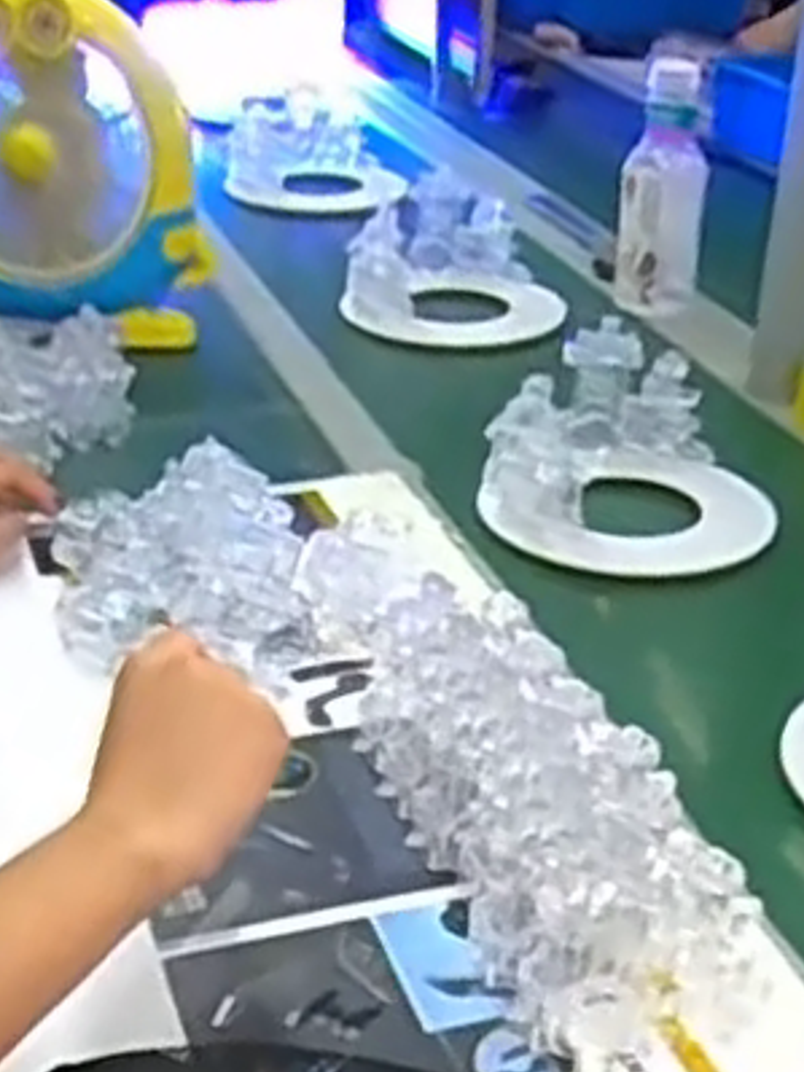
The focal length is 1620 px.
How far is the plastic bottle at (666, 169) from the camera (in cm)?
139.5
